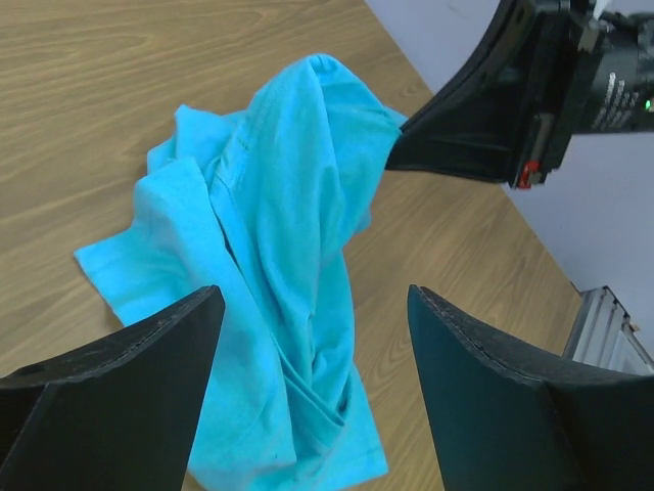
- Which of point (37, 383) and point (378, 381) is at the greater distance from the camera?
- Point (378, 381) is farther.
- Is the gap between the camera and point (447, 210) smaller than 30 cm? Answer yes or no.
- No.
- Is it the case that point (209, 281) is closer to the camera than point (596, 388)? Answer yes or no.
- No.
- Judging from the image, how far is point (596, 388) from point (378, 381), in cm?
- Just about 33.3 cm.
